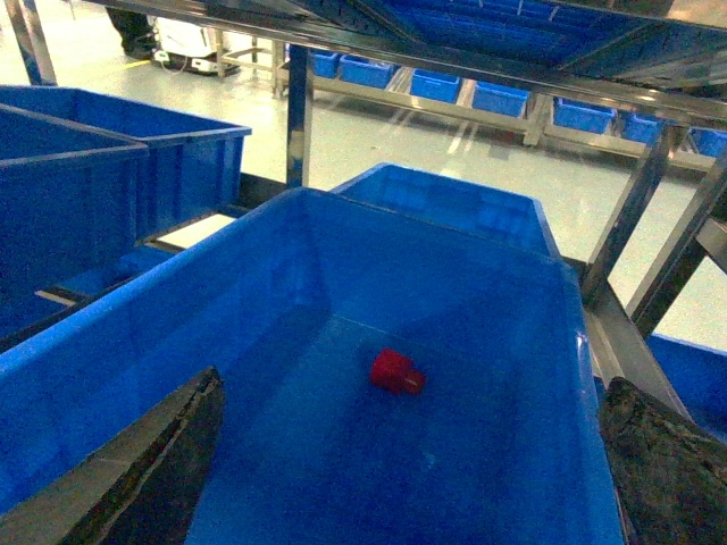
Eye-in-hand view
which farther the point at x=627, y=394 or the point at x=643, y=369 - the point at x=643, y=369
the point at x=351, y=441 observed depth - 45 cm
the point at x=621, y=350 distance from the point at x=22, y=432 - 77 cm
